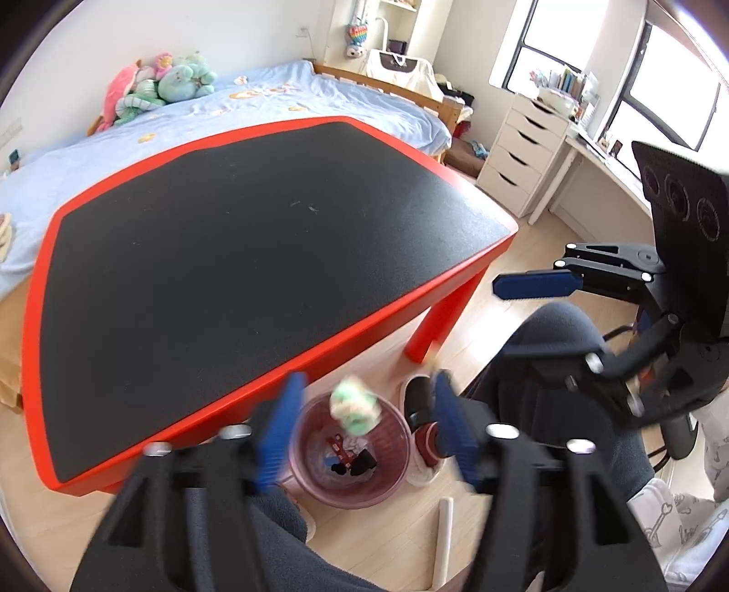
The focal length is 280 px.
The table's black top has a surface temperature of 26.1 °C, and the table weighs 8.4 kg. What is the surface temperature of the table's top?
The table's top has a surface temperature of 26.1 °C.
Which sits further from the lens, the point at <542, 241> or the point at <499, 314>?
point at <542, 241>
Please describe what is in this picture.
Gripper jaws are seen in a bright bedroom with a red-edged black table, a bed with soft toys, a pinkish bin on the floor, and a white drawer unit and desk by the windows.
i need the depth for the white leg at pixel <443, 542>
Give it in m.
0.465
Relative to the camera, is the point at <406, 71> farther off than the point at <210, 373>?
Yes
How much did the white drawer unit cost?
The photo doesn't show what the drawer unit cost, so I can't tell.
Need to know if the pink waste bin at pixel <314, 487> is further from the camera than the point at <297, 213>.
Yes
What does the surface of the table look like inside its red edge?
It is plain black with a few small pale marks.
